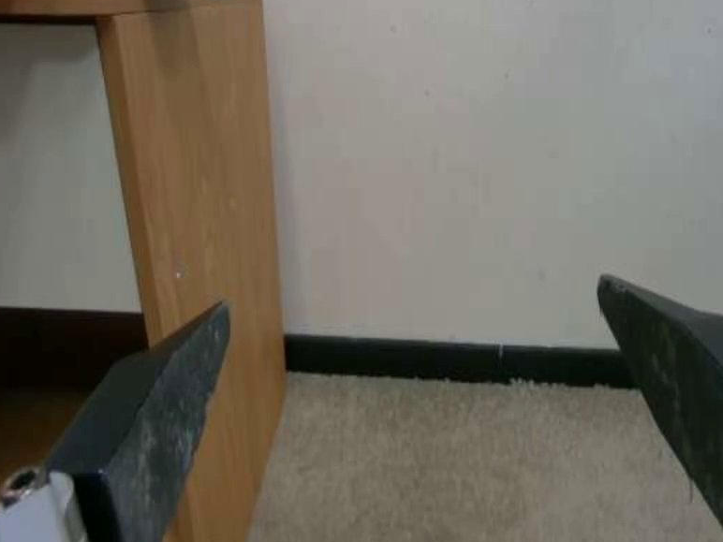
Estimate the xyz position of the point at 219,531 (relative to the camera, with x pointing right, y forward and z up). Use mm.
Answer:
(-143, 471, -198)

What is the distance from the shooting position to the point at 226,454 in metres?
0.49

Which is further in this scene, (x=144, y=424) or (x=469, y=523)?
(x=469, y=523)

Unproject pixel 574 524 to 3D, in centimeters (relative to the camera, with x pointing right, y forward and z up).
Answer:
(27.6, 58.1, -24.6)

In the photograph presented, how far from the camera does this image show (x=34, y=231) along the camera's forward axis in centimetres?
34.6

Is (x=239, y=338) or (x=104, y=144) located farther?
(x=239, y=338)

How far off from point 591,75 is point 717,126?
0.679 ft

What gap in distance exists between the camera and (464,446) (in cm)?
68.0

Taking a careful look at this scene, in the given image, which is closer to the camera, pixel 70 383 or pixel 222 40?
pixel 222 40

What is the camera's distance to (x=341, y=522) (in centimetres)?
57.8

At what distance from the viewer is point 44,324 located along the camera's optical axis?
2.415 ft

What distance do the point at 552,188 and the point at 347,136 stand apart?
0.32 meters

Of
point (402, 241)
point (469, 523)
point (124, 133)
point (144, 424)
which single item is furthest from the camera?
point (402, 241)

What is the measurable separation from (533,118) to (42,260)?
0.60 m

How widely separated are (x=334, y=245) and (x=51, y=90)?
465mm

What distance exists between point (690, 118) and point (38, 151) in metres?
0.79

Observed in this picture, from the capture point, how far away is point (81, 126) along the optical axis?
0.31 m

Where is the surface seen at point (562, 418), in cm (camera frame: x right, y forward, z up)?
(32.3, 72.2, -17.8)

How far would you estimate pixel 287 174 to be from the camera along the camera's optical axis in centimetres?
69.4

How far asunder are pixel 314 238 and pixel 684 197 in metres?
0.58

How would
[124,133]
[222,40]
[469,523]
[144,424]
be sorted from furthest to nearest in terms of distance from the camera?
[469,523]
[222,40]
[124,133]
[144,424]

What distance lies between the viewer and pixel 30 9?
0.27 metres

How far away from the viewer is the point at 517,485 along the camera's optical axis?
2.059ft
